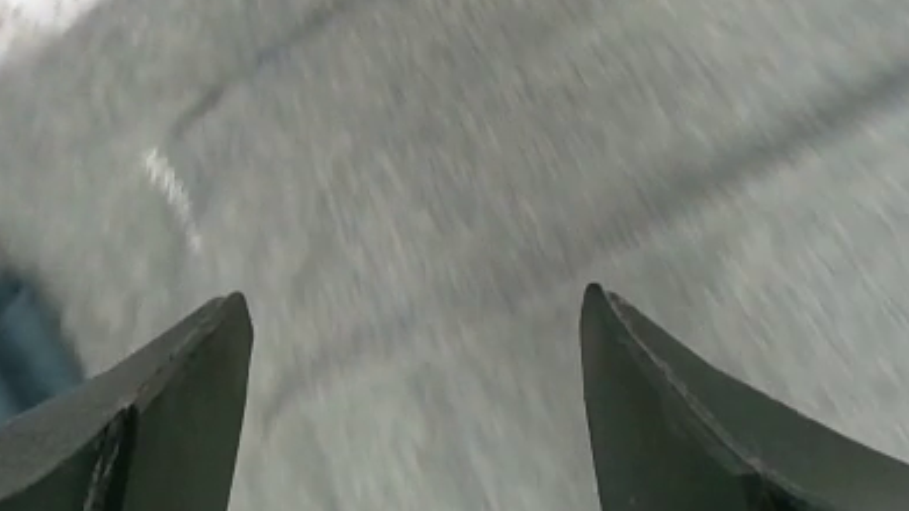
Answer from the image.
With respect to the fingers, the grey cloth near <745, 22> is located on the right.
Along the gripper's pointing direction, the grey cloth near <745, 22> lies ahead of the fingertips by 135 mm.
